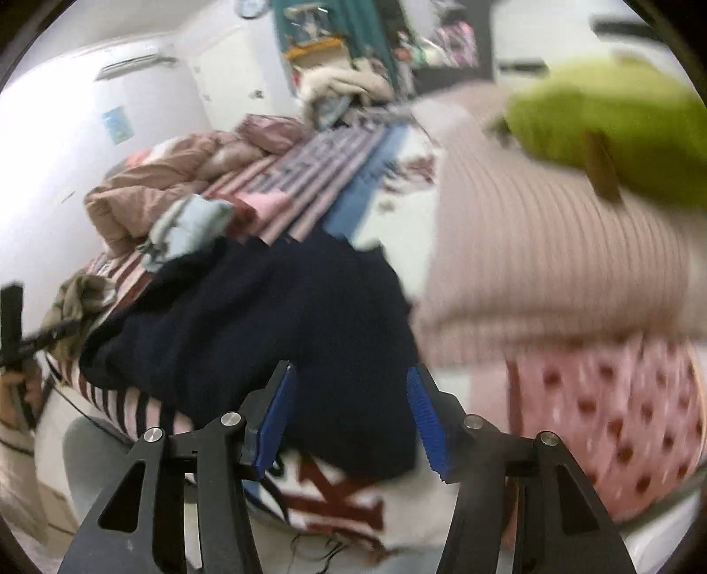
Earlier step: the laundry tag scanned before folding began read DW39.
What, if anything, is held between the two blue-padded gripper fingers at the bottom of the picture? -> The gripper isn't holding anything; its fingers are open.
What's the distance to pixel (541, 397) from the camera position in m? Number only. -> 0.162
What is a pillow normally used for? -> It is normally used to support the head while resting or sleeping.
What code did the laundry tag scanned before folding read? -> The laundry tag read DW39.
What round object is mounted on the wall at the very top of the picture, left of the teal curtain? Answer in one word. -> Clock
